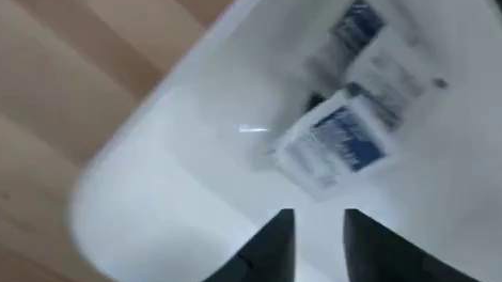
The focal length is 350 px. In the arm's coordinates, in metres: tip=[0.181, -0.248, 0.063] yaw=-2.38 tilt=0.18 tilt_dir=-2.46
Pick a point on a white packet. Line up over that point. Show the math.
White packet: at (332, 147)
Where the gripper would land: (289, 151)
Error right in the image ≈ 0.022 m
Error up in the image ≈ 0.001 m
Image right, in the arm's axes = (cos(yaw), sin(yaw)) = (cos(-2.38), sin(-2.38)) = (-0.724, -0.690)
Image up, in the arm's axes = (-sin(yaw), cos(yaw)) = (0.690, -0.724)
Move = error right × image right + error up × image up = 0.022 × (-0.724, -0.690) + 0.001 × (0.690, -0.724) = (-0.015, -0.016) m
New position = tip + move = (0.181, -0.248) + (-0.015, -0.016) = (0.166, -0.264) m
Length of the move = √((-0.015)² + (-0.016)²) = 0.022 m
Already lined up (within 0.02 m)? 0.022 ≥ 0.02, so no
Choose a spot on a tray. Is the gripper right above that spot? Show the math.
Tray: at (156, 226)
Where the gripper would land: (289, 151)
Error right in the image ≈ -0.070 m
Error up in the image ≈ -0.044 m
Image right, in the arm's axes = (cos(yaw), sin(yaw)) = (cos(-2.38), sin(-2.38)) = (-0.724, -0.690)
Image up, in the arm's axes = (-sin(yaw), cos(yaw)) = (0.690, -0.724)
Move = error right × image right + error up × image up = -0.070 × (-0.724, -0.690) + (-0.044) × (0.690, -0.724) = (0.020, 0.080) m
New position = tip + move = (0.181, -0.248) + (0.020, 0.080) = (0.201, -0.168) m
Length of the move = √(0.020² + 0.080²) = 0.082 m
Lined up (within 0.02 m)? 0.082 ≥ 0.02, so no
